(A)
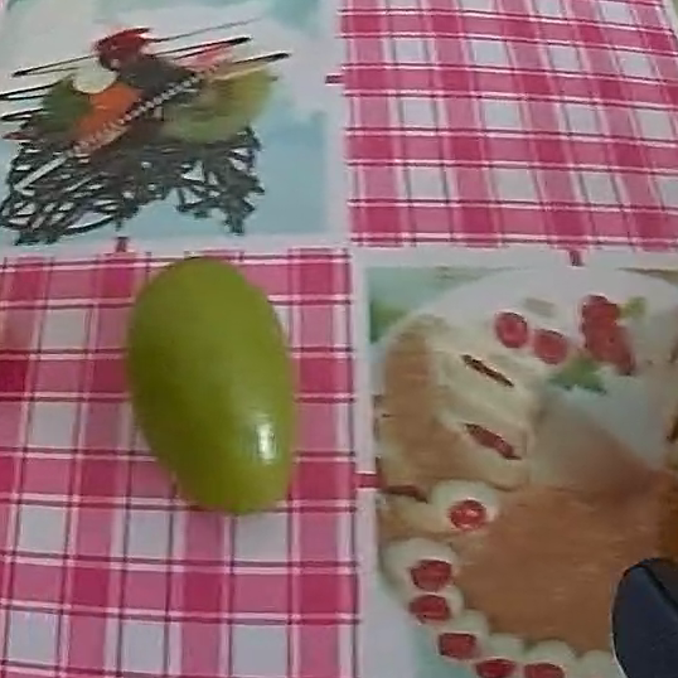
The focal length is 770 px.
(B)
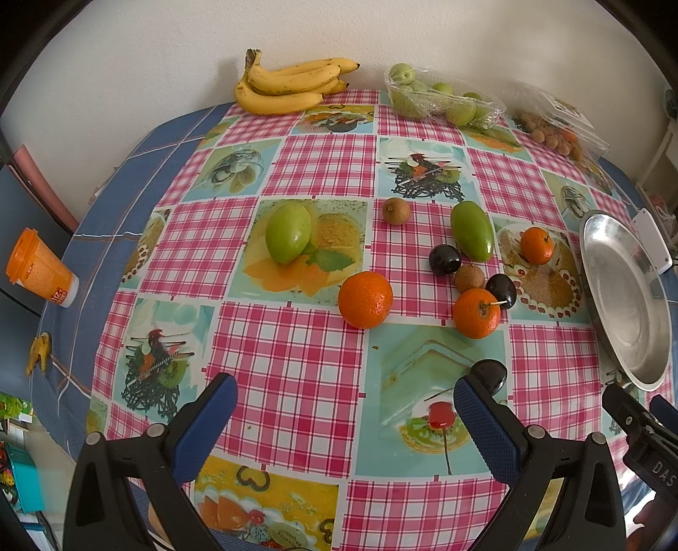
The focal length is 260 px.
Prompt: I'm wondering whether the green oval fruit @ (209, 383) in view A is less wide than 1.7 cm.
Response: No.

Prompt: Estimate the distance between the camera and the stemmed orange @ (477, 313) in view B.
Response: Approximately 16.0 cm.

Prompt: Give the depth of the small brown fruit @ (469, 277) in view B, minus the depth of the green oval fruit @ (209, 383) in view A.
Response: 2.9 cm.

